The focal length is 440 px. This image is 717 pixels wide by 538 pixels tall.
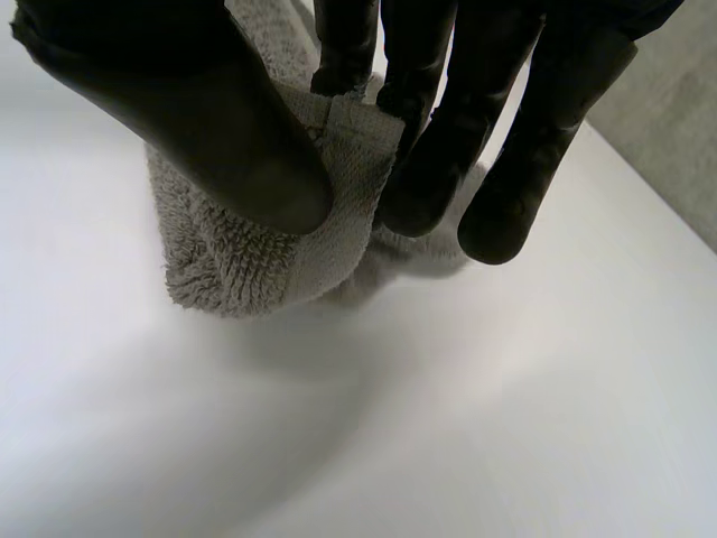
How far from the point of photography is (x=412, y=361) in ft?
1.018

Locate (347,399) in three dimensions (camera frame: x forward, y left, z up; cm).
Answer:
(27.9, 0.4, -8.5)

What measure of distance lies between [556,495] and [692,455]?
0.459 feet

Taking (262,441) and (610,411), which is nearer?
(262,441)

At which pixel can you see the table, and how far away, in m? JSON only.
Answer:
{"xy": [447, 426], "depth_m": 0.290}

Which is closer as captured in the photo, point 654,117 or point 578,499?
point 578,499

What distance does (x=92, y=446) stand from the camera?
225 mm

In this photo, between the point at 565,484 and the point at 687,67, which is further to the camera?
the point at 687,67

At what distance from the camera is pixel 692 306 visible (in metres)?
0.469

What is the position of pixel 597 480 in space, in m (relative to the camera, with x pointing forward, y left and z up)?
(0.293, -0.163, -0.144)

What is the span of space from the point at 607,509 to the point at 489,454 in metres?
0.082

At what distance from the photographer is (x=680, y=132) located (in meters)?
0.578

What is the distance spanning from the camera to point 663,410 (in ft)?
1.164

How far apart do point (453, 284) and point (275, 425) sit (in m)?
0.187

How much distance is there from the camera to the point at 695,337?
0.435 metres

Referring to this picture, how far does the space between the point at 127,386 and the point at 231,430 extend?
63mm

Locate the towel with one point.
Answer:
(224, 269)

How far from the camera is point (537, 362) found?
347 mm

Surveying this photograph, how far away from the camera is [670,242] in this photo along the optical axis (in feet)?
1.755
